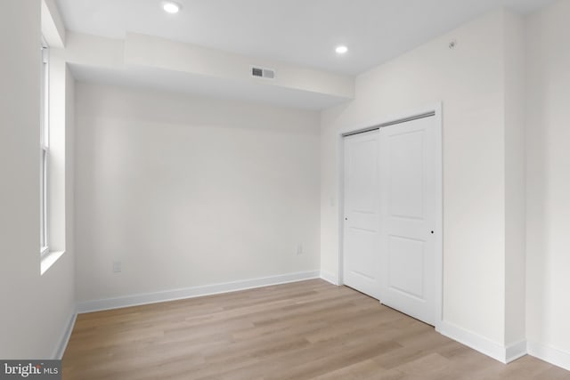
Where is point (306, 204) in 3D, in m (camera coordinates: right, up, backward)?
(0.33, -0.22, -4.68)

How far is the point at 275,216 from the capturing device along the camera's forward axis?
4.44 m

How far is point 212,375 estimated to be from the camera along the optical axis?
2.23 meters

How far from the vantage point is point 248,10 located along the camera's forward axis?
8.38 ft

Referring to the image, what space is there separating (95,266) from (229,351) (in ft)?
6.29

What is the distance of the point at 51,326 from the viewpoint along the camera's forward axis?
2.23m

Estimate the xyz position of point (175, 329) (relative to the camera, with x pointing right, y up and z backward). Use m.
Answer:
(-1.05, -1.34, -2.96)

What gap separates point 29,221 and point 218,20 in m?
2.11

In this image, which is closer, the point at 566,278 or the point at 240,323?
the point at 566,278

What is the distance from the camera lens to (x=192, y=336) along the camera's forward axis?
2.82 meters

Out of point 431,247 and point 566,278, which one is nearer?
point 566,278

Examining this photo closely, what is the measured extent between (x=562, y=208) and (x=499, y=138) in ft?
2.28

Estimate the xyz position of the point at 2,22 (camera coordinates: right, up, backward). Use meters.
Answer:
(-1.20, 0.71, -1.31)

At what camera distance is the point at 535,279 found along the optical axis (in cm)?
251

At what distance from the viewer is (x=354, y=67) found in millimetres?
3736

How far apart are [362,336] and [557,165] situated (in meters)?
2.13

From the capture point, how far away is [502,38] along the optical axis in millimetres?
2473

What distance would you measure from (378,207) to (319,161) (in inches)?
53.5

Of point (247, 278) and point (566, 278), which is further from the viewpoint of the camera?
point (247, 278)

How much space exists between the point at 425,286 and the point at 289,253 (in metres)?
1.95

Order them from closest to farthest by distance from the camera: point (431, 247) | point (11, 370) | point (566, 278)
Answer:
point (11, 370)
point (566, 278)
point (431, 247)

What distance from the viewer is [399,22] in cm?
274

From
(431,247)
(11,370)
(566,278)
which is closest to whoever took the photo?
(11,370)
